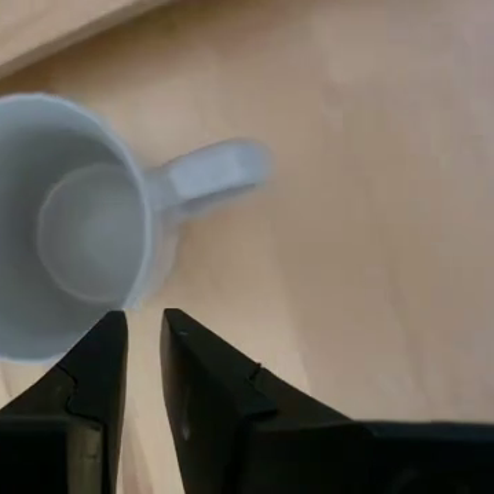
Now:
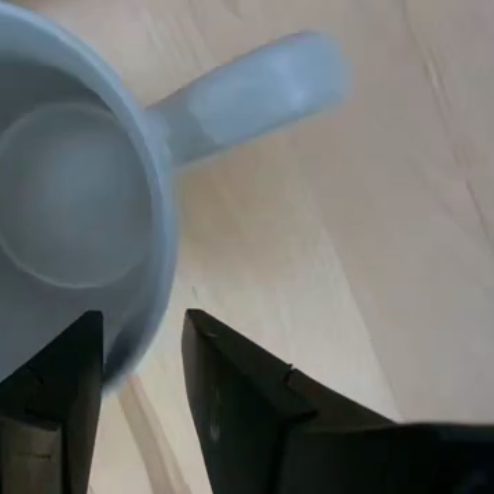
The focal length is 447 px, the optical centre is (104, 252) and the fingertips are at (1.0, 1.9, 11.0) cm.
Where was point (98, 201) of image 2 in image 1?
[116, 239]
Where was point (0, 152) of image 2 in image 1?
[51, 199]
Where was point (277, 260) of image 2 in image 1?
[242, 295]
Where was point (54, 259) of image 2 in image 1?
[76, 276]
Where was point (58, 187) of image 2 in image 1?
[89, 225]
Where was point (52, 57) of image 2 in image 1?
[94, 135]
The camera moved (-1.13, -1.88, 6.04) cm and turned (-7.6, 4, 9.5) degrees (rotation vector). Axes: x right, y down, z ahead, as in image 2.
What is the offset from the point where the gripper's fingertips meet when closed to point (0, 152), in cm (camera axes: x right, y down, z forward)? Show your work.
Match in image 1: (51, 199)
Lens distortion: small
With the camera's turn undone = (51, 199) rotated by (7.6, -4, -9.5) degrees = (4, 149)
Parallax in x = 4 - 0 = 4 px, too small to triangulate
Depth ~ 18.1 cm
Right of the camera = (x - centre x) * depth / focal length = (0 - 104) * 18.1 / 447 = -4.2 cm
Down from the camera = (y - centre y) * depth / focal length = (152 - 252) * 18.1 / 447 = -4.0 cm
From the fingertips = (right, down, depth) - fingertips = (-4.2, -4.0, 18.1) - (1.0, 1.9, 11.0) = (-5.2, -5.9, 7.1) cm
Is that point where the fingertips would close? no
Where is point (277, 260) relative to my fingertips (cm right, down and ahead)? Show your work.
Match in image 1: (242, 295)
Lens distortion: small
With the camera's turn undone = (242, 295) rotated by (7.6, -4, -9.5) degrees = (209, 215)
Parallax in x = 209 - 277 = -68 px
Pixels from centre = 209 - 104 = 105 px
Depth = (focal length * move right - pixels from centre * move ahead) / parallax = (447 * (-1.13) - 105 * 6.04) / (-68) = (-505.11 - 634.2) / (-68) = -1139.31 / (-68) = 16.8 cm
Right of the camera = (x - centre x) * depth / focal length = (277 - 104) * 16.8 / 447 = 6.5 cm
Down from the camera = (y - centre y) * depth / focal length = (260 - 252) * 16.8 / 447 = 0.3 cm
From the fingertips = (right, down, depth) - fingertips = (6.5, 0.3, 16.8) - (1.0, 1.9, 11.0) = (5.5, -1.6, 5.8) cm
Is that point where the fingertips would close? no
